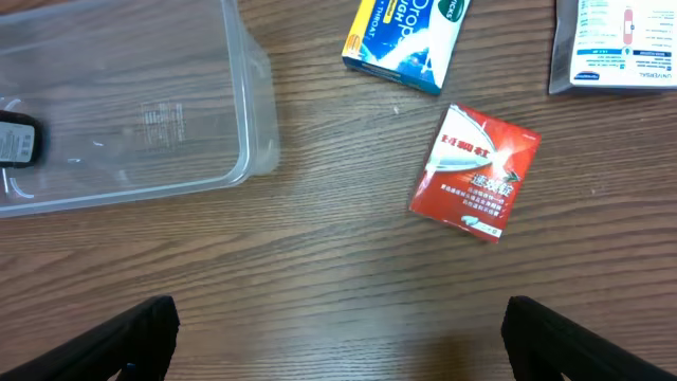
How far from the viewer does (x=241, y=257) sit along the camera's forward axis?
31.9cm

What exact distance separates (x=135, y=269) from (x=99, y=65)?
0.20 meters

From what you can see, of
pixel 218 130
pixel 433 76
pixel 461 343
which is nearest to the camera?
pixel 433 76

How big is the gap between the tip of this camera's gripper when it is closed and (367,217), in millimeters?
207

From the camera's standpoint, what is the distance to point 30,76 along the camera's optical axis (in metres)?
0.35

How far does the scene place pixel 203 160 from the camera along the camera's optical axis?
1.053 feet

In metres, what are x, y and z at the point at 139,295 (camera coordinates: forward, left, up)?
(0.337, 0.194, -0.105)

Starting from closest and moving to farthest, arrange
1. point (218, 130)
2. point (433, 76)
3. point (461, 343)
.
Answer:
point (433, 76)
point (461, 343)
point (218, 130)

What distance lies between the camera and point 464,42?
28.2 centimetres

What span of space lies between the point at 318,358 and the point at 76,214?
0.921 feet

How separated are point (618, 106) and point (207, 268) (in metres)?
0.37

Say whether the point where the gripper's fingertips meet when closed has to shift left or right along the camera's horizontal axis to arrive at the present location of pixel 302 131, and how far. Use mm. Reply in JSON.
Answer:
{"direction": "left", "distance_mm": 30}

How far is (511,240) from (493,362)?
4.11 inches

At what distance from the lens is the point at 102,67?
333 millimetres

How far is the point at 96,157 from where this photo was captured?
33.8cm

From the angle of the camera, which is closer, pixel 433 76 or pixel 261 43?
pixel 433 76

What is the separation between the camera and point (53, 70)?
1.121ft

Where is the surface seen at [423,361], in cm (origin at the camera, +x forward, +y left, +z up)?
(29.6, -7.6, -14.9)

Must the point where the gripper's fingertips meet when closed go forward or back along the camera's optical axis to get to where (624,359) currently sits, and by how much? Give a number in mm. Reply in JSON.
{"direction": "back", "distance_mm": 35}

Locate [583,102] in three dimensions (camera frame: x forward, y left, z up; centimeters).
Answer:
(26.9, -19.6, 6.9)

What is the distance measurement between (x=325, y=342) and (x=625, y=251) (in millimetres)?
258

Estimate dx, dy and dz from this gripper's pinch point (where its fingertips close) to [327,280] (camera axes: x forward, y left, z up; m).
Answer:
(0.212, 0.007, -0.047)

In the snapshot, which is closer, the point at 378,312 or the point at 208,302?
the point at 378,312

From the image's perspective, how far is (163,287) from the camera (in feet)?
1.09

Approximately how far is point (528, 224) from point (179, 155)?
1.033 feet

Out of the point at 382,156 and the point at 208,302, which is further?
the point at 208,302

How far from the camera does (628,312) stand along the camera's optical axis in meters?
0.27
